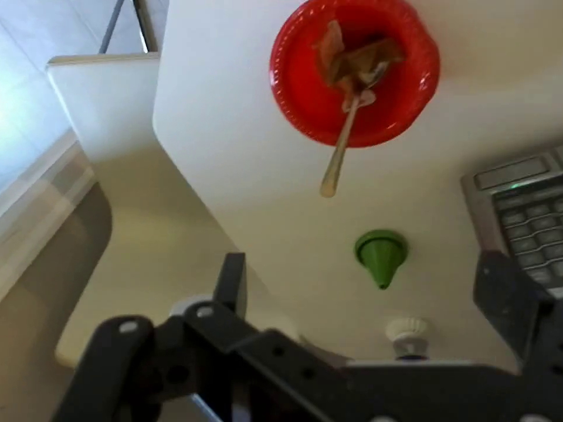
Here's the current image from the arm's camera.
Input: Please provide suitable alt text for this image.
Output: A robotic gripper is positioned above a pale table with a red bowl, a green cone and a laptop.
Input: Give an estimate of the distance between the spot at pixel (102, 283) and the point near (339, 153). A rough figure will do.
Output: The distance is about 25 in.
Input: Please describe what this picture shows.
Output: The picture shows a pale table seen from above, with a red bowl holding a utensil, a green cone-shaped object and part of a laptop, while black gripper parts occupy the lower edge.
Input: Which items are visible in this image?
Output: Red bowl, utensil, green cone, partial laptop, chair, table, black gripper
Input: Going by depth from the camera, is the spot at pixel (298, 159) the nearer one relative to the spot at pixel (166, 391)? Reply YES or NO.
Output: NO.
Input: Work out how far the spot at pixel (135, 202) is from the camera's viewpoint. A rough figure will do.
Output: Approximately 36 in.
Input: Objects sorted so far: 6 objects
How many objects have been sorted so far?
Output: So far, 6 objects have been sorted.
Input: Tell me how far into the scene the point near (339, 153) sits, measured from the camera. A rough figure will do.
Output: I'd say 17 in.
